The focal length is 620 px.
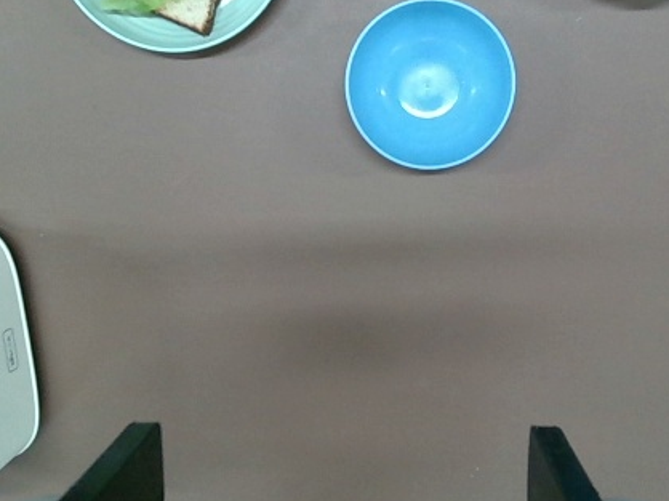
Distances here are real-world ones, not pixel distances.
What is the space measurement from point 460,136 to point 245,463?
14.72 inches

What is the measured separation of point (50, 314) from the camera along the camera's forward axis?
1.994ft

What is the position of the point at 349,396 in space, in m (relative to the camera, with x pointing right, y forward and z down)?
(0.016, 0.599, 0.137)

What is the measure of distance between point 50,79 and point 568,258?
0.489m

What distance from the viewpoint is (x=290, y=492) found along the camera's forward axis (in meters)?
0.628

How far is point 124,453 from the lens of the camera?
0.139 m

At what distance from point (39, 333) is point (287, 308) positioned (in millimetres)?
237

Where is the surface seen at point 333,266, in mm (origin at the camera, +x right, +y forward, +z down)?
(0, 572, 14)

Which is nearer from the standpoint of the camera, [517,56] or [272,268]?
[517,56]

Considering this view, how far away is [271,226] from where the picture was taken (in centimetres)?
56.9

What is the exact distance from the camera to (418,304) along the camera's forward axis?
573 millimetres

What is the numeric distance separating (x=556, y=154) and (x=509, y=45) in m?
0.104

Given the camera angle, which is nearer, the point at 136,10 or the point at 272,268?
the point at 136,10

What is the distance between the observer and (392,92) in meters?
0.517

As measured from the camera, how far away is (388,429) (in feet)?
1.980

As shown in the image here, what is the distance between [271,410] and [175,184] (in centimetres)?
23.1

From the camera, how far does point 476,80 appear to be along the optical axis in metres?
0.503

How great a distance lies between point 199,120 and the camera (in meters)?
0.553

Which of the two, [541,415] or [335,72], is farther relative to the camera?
[541,415]

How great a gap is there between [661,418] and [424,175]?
326 millimetres

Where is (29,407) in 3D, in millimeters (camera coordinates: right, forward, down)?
(-277, 601, 142)
